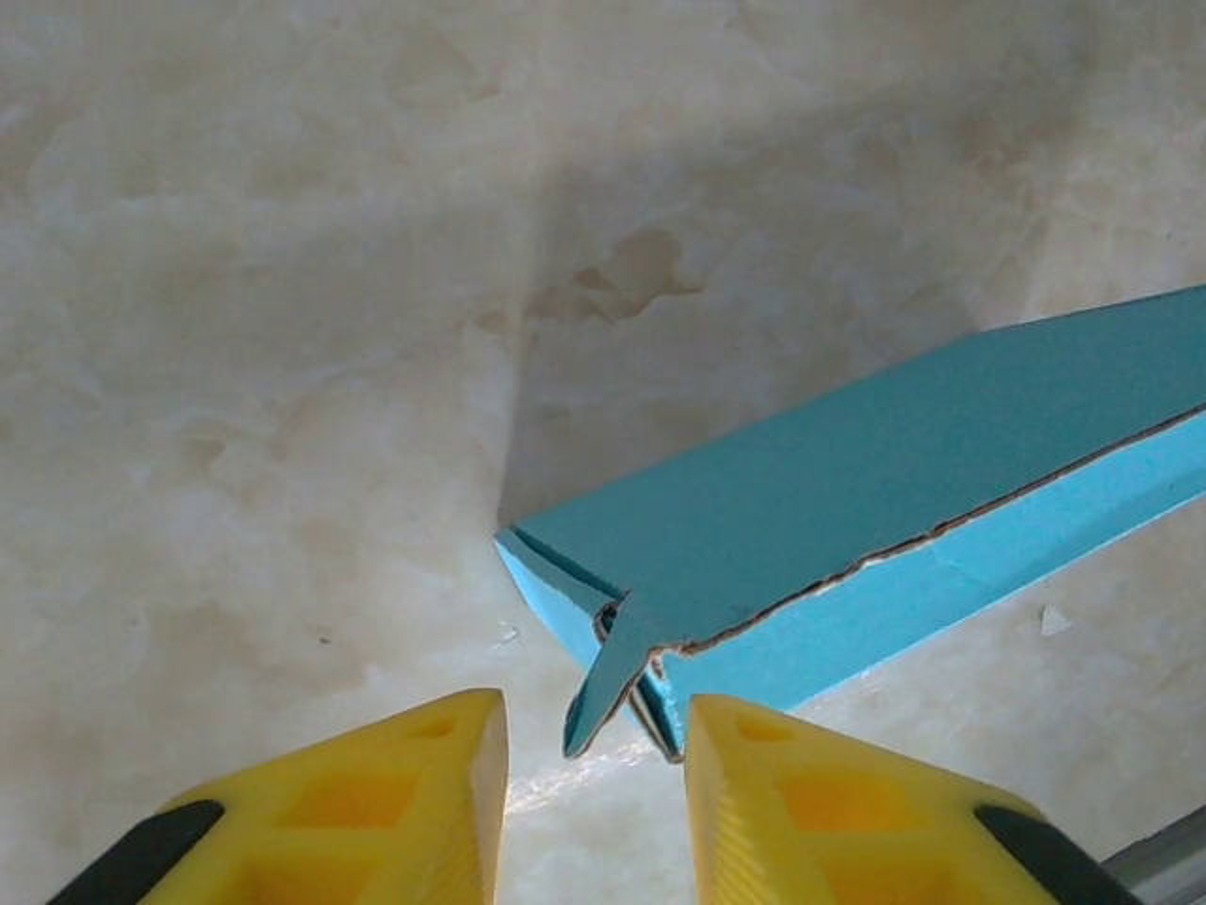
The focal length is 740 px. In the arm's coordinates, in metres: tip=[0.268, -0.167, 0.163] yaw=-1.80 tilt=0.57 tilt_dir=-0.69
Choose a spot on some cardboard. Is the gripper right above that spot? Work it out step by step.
Cardboard: at (760, 594)
Spot straight below the gripper: (466, 588)
Offset right in the image: about 0.024 m
Offset up in the image: about 0.016 m
Image right, in the arm's axes = (cos(yaw), sin(yaw)) = (cos(-1.80), sin(-1.80)) = (-0.227, -0.974)
Image up, in the arm's axes = (-sin(yaw), cos(yaw)) = (0.974, -0.227)
Move = offset right * image right + offset up * image up = 0.024 * (-0.227, -0.974) + 0.016 * (0.974, -0.227) = (0.010, -0.027) m
Target = tip + move = (0.268, -0.167) + (0.010, -0.027) = (0.278, -0.194) m
Length of the move = sqrt(0.010^2 + (-0.027)^2) = 0.029 m
Lined up (within 0.02 m)? 0.029 >= 0.02, so no
